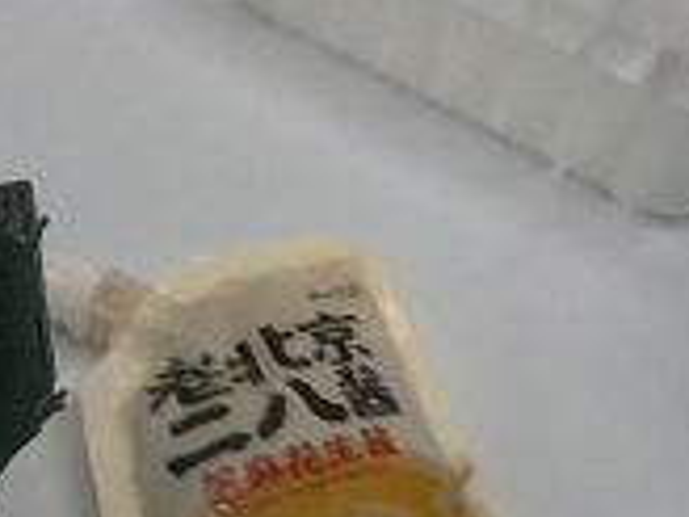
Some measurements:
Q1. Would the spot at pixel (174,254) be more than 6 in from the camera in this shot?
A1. yes

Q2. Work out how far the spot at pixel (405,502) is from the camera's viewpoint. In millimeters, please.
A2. approximately 215 mm

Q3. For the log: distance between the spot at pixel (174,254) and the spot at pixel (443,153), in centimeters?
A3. approximately 11.0 cm

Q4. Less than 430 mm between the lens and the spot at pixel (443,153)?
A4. yes

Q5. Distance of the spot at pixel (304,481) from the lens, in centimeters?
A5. approximately 21.4 cm

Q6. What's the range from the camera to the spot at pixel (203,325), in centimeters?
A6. approximately 24.6 cm

